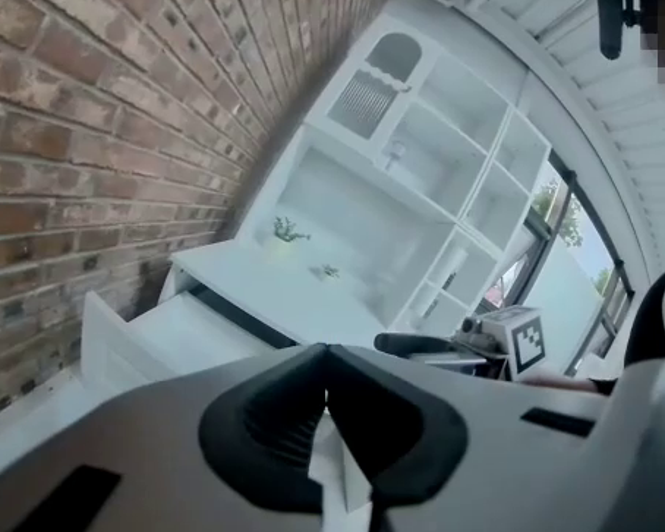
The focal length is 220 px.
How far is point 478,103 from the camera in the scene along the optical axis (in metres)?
0.793

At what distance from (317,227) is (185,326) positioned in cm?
70.7

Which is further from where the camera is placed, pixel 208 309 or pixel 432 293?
pixel 432 293

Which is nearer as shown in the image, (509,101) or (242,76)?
(242,76)

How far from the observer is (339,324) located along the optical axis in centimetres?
67.6

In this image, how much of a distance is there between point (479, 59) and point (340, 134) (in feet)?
4.145

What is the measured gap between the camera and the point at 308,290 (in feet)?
2.581

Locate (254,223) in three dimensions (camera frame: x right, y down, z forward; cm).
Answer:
(-32.0, -17.0, 85.6)

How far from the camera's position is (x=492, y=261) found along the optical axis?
85.5cm

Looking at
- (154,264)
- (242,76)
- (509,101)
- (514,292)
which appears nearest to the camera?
(242,76)

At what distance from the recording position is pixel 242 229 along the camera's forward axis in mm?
784

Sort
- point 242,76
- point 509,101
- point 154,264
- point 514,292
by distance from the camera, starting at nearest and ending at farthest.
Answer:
point 242,76
point 154,264
point 509,101
point 514,292

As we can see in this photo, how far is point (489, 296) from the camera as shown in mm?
1640

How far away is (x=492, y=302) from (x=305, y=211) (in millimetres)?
1709

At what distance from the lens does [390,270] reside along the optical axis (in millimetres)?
1094

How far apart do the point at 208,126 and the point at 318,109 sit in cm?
41.2

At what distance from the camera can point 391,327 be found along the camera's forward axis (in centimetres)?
88.6

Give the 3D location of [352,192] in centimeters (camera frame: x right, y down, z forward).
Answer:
(9.6, -34.7, 101.0)

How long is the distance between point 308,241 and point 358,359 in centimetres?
96.9

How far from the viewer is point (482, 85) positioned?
68.7cm

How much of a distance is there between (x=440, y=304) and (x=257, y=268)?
878 millimetres

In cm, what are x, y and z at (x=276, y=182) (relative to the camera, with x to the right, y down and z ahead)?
(-22.3, -32.9, 81.5)

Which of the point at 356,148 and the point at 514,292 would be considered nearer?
the point at 356,148
